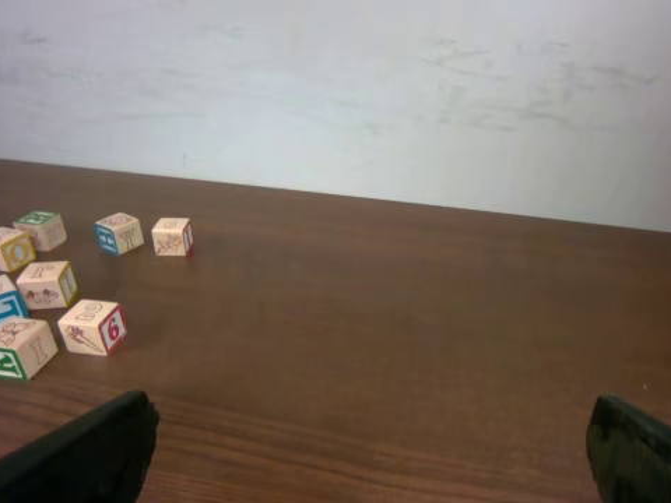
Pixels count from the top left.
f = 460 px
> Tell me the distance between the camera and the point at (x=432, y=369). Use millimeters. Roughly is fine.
about 343 millimetres
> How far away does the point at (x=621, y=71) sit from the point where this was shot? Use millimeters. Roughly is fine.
about 485 millimetres
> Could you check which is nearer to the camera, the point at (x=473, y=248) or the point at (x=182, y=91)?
the point at (x=473, y=248)
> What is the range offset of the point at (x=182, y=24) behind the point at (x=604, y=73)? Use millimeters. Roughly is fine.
about 84 millimetres
